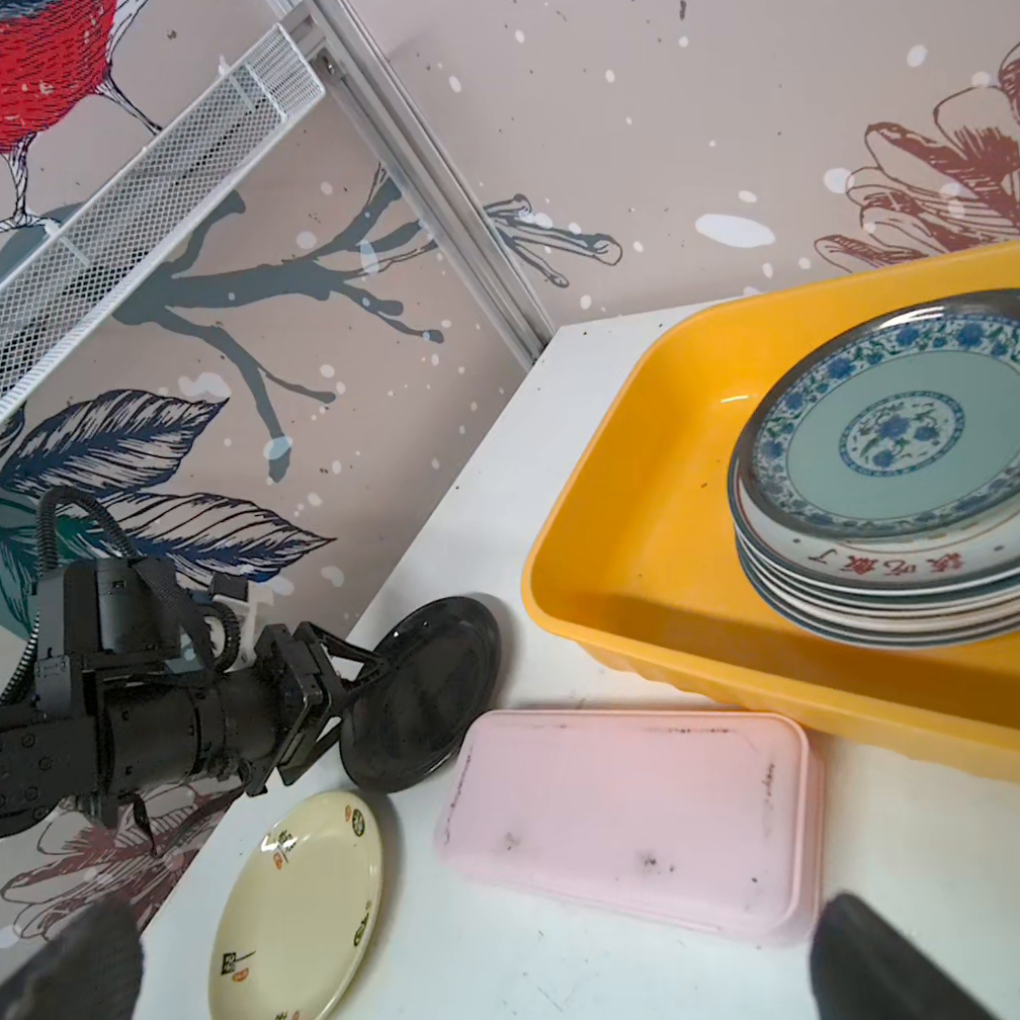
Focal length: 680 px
Tell me how far it is between the pink box @ (659,816) and the cream plate @ (302,913).
a) 11 inches
b) 6 inches
Answer: a)
From this vantage point, how far off is the cream plate @ (302,913)?
a) 11 inches
b) 30 inches
c) 18 inches
Answer: c)
Please, the length of the pink box?
a) 8 inches
b) 24 inches
c) 14 inches
Answer: a)
